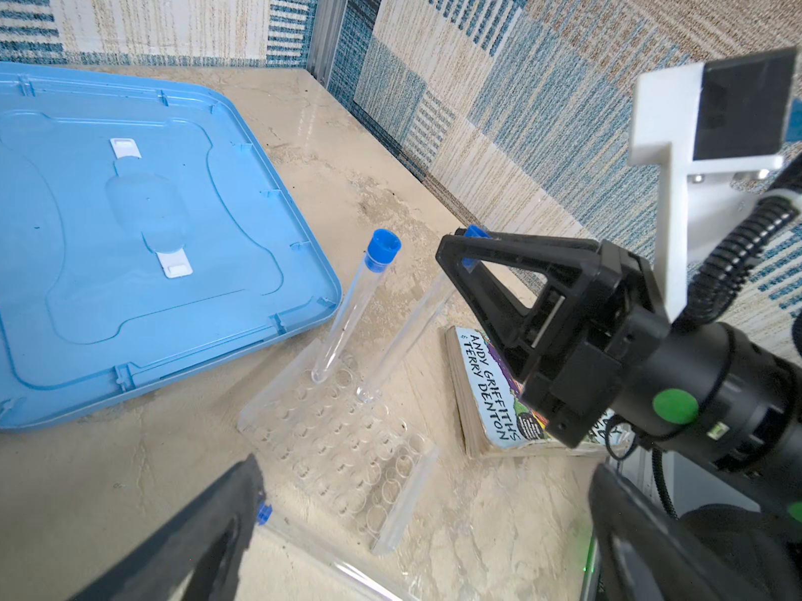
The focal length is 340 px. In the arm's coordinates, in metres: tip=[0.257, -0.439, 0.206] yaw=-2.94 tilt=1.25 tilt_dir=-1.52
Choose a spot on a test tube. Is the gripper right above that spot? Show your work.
Test tube: at (385, 243)
Going straight down, the gripper lands at: (296, 569)
Gap right in the picture ≈ -0.011 m (measured in the arm's xy plane; from this camera angle, the point appears right of the landing spot)
Gap up in the picture ≈ 0.121 m
Picture right, in the arm's axes = (cos(yaw), sin(yaw)) = (cos(-2.94), sin(-2.94)) = (-0.980, -0.200)
Picture up, in the arm's axes = (-sin(yaw), cos(yaw)) = (0.200, -0.980)
Move = gap right × picture right + gap up × picture up = -0.011 × (-0.980, -0.200) + 0.121 × (0.200, -0.980) = (0.035, -0.116) m
New position = tip + move = (0.257, -0.439) + (0.035, -0.116) = (0.292, -0.555) m
Distance to move = √(0.035² + (-0.116)²) = 0.121 m
Lined up (within 0.02 m)? 0.121 ≥ 0.02, so no
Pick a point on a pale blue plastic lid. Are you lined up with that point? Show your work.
Pale blue plastic lid: at (145, 261)
Going straight down, the gripper lands at: (296, 569)
Gap right in the picture ≈ -0.170 m
Gap up in the picture ≈ 0.181 m
Picture right, in the arm's axes = (cos(yaw), sin(yaw)) = (cos(-2.94), sin(-2.94)) = (-0.980, -0.200)
Picture up, in the arm's axes = (-sin(yaw), cos(yaw)) = (0.200, -0.980)
Move = gap right × picture right + gap up × picture up = -0.170 × (-0.980, -0.200) + 0.181 × (0.200, -0.980) = (0.203, -0.143) m
New position = tip + move = (0.257, -0.439) + (0.203, -0.143) = (0.460, -0.582) m
Distance to move = √(0.203² + (-0.143)²) = 0.248 m
Lined up (within 0.02 m)? 0.248 ≥ 0.02, so no
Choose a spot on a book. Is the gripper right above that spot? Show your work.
Book: at (502, 426)
Going straight down, the gripper lands at: (296, 569)
Gap right in the picture ≈ 0.155 m
Gap up in the picture ≈ 0.101 m
Picture right, in the arm's axes = (cos(yaw), sin(yaw)) = (cos(-2.94), sin(-2.94)) = (-0.980, -0.200)
Picture up, in the arm's axes = (-sin(yaw), cos(yaw)) = (0.200, -0.980)
Move = gap right × picture right + gap up × picture up = 0.155 × (-0.980, -0.200) + 0.101 × (0.200, -0.980) = (-0.132, -0.130) m
New position = tip + move = (0.257, -0.439) + (-0.132, -0.130) = (0.125, -0.569) m
Distance to move = √((-0.132)² + (-0.130)²) = 0.185 m
Lined up (within 0.02 m)? 0.185 ≥ 0.02, so no
